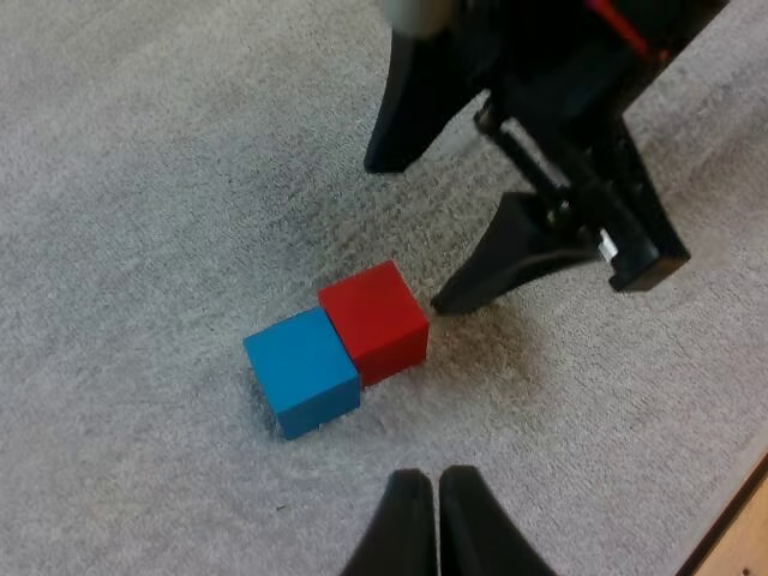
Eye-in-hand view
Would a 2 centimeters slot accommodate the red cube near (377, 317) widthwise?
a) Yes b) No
b)
